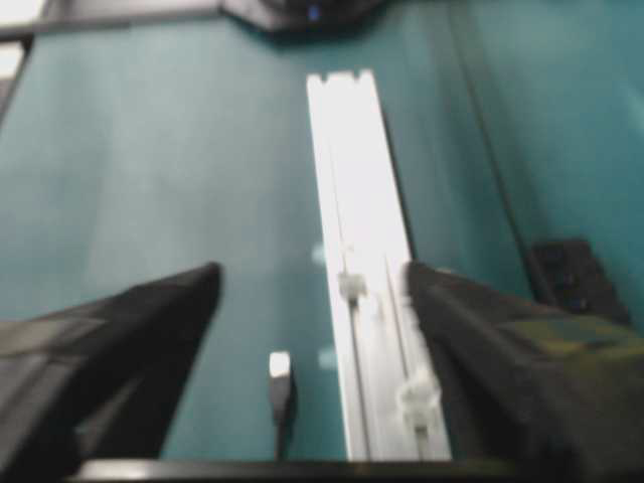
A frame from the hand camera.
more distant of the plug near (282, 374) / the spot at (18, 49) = The spot at (18, 49)
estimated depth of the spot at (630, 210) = 50.7 cm
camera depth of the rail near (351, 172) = 52.9 cm
